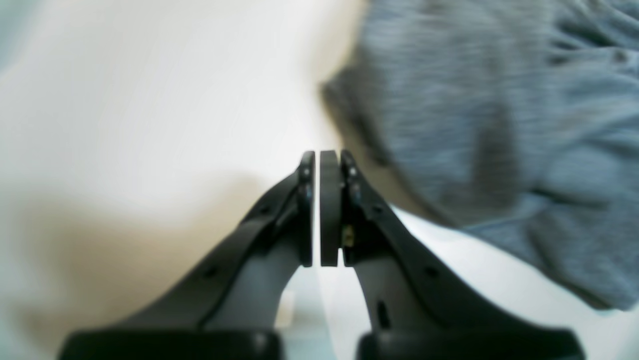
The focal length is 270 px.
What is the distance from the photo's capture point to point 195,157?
0.639ft

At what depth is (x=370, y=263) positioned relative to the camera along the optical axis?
0.084m

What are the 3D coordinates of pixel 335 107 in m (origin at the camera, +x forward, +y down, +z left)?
(0.209, -0.058, -0.008)

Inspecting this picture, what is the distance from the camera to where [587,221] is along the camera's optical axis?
196 millimetres

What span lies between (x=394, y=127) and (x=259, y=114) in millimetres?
100

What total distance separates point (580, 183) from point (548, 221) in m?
0.034

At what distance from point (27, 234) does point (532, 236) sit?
13.68 inches

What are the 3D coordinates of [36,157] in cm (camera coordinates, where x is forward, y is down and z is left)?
(17.4, -1.7, 18.8)

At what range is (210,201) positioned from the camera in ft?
0.629

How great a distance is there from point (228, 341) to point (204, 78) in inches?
8.28

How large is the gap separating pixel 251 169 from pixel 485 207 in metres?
0.169

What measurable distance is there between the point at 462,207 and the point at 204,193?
18.2 centimetres

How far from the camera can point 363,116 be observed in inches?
7.83

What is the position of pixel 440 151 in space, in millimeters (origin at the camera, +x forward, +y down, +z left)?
(189, -22, -80)

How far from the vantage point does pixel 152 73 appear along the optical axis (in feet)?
0.656

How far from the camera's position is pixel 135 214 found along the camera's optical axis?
182mm

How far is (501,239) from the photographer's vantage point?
203 millimetres

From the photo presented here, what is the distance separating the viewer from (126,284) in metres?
0.176
